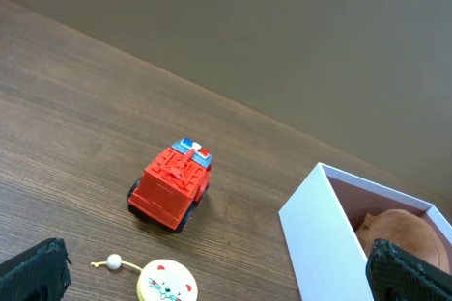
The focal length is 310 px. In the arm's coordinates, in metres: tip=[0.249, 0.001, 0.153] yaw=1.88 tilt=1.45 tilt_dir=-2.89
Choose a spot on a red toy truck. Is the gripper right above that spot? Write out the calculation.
Red toy truck: at (167, 191)
Going straight down, the gripper lands: below the picture
Error right in the picture ≈ 0.004 m
Error up in the picture ≈ 0.141 m
Picture right, in the arm's axes = (cos(yaw), sin(yaw)) = (cos(1.88), sin(1.88)) = (-0.304, 0.953)
Picture up, in the arm's axes = (-sin(yaw), cos(yaw)) = (-0.953, -0.304)
Move = error right × picture right + error up × picture up = 0.004 × (-0.304, 0.953) + 0.141 × (-0.953, -0.304) = (-0.136, -0.039) m
Goal = tip + move = (0.249, 0.001) + (-0.136, -0.039) = (0.113, -0.038) m
Length of the move = √((-0.136)² + (-0.039)²) = 0.141 m
Lined up (within 0.02 m)? 0.141 ≥ 0.02, so no
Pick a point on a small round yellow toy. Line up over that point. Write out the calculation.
Small round yellow toy: at (167, 291)
Going straight down, the gripper lands: below the picture
Error right in the picture ≈ 0.030 m
Error up in the picture ≈ 0.083 m
Picture right, in the arm's axes = (cos(yaw), sin(yaw)) = (cos(1.88), sin(1.88)) = (-0.304, 0.953)
Picture up, in the arm's axes = (-sin(yaw), cos(yaw)) = (-0.953, -0.304)
Move = error right × picture right + error up × picture up = 0.030 × (-0.304, 0.953) + 0.083 × (-0.953, -0.304) = (-0.088, 0.003) m
Goal = tip + move = (0.249, 0.001) + (-0.088, 0.003) = (0.161, 0.004) m
Length of the move = √((-0.088)² + 0.003²) = 0.088 m
Lined up already (within 0.02 m)? 0.088 ≥ 0.02, so no
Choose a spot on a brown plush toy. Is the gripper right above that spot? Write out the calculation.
Brown plush toy: at (395, 226)
Going straight down, the gripper lands: below the picture
Error right in the picture ≈ 0.265 m
Error up in the picture ≈ 0.184 m
Picture right, in the arm's axes = (cos(yaw), sin(yaw)) = (cos(1.88), sin(1.88)) = (-0.304, 0.953)
Picture up, in the arm's axes = (-sin(yaw), cos(yaw)) = (-0.953, -0.304)
Move = error right × picture right + error up × picture up = 0.265 × (-0.304, 0.953) + 0.184 × (-0.953, -0.304) = (-0.256, 0.197) m
Goal = tip + move = (0.249, 0.001) + (-0.256, 0.197) = (-0.007, 0.198) m
Length of the move = √((-0.256)² + 0.197²) = 0.323 m
Lined up (within 0.02 m)? 0.323 ≥ 0.02, so no
